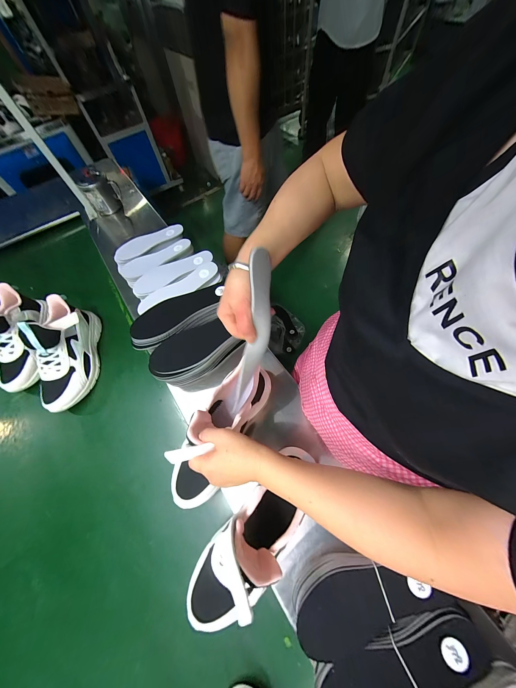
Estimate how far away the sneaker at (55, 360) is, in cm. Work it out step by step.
Edges: (56, 294), (56, 413)
Actual size across the line of sight ~ 27.6 cm
Size in pixels = 413 - 294 = 119 px
Focal length ~ 220 px
Distance from the camera = focal length * actual size / size in pixels = 220 * 27.6 / 119 = 51.0 cm
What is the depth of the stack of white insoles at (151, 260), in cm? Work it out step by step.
Edges: (123, 278), (189, 240)
Actual size across the line of sight ~ 22.0 cm
Size in pixels = sqrt((189 - 123)**2 + (278 - 240)**2) = 76 px
Distance from the camera = focal length * actual size / size in pixels = 220 * 22.0 / 76 = 63.7 cm
